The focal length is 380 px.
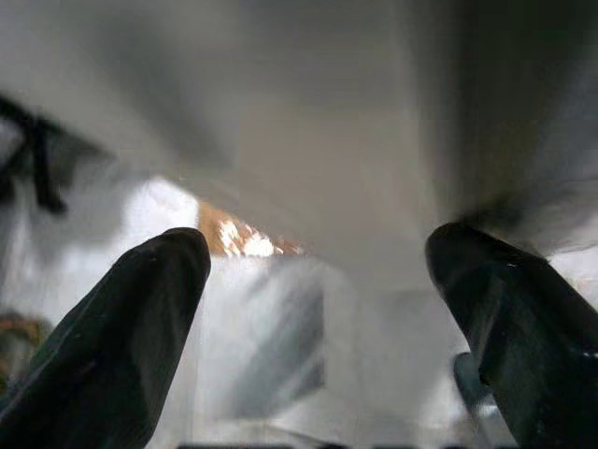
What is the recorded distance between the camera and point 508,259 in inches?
2.83

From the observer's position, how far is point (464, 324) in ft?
0.28

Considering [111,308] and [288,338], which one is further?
[288,338]

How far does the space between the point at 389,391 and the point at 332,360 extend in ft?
0.38

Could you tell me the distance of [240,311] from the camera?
831 mm

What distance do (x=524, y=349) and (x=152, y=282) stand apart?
0.218ft

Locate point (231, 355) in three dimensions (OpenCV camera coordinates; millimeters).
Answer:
(-146, 281, 814)

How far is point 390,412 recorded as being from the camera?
2.174ft

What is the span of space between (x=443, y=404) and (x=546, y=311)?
667mm

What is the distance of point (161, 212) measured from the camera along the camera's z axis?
38.84 inches

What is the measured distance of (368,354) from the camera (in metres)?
0.70

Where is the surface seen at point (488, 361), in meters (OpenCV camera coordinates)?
(0.037, 0.027, 0.075)

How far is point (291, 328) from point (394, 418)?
249 mm

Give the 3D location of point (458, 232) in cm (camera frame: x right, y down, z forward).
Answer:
(3.8, 0.2, 9.1)

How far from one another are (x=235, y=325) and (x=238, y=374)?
10.1 centimetres

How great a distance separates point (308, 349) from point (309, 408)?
10.6cm

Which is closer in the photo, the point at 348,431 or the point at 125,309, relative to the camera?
the point at 125,309

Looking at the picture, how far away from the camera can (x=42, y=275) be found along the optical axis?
112.0 centimetres

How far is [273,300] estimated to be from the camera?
2.651ft

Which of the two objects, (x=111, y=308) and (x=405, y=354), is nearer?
(x=111, y=308)

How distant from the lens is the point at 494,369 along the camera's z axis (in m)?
0.07
